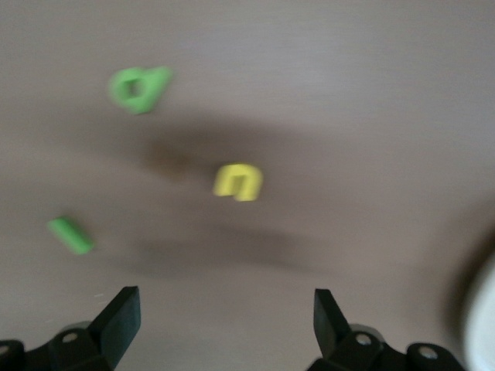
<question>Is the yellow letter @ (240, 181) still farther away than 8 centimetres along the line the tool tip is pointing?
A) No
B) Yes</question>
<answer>A) No</answer>
